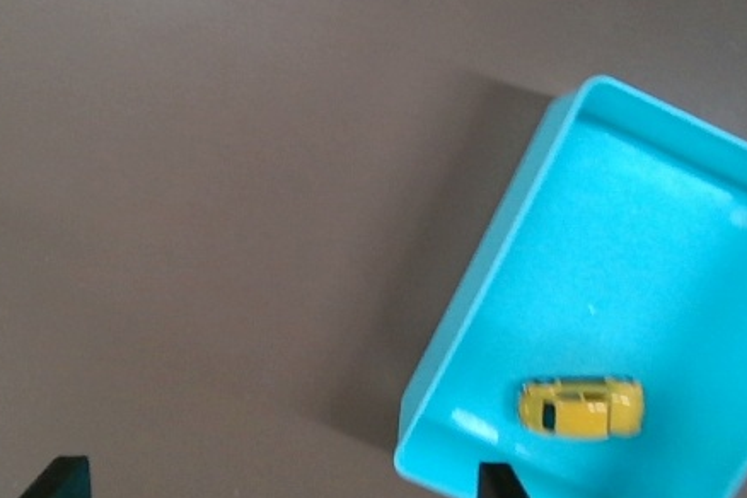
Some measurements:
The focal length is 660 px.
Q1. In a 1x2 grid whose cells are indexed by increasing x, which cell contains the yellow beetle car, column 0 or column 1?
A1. column 1

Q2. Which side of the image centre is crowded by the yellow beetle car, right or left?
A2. right

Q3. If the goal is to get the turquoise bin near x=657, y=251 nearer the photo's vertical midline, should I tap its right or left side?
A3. right

